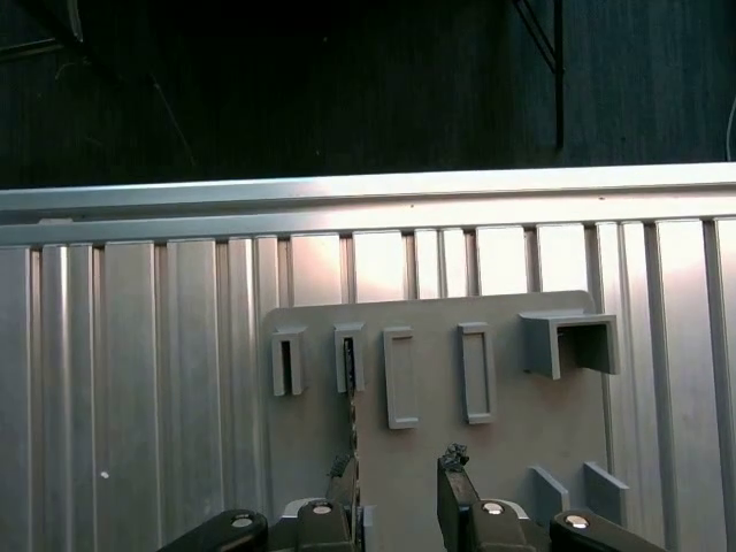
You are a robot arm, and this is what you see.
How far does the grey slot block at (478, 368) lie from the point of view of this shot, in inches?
about 10.8 inches
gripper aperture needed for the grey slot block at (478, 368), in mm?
about 19 millimetres
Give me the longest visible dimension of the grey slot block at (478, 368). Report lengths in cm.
about 5.9 centimetres
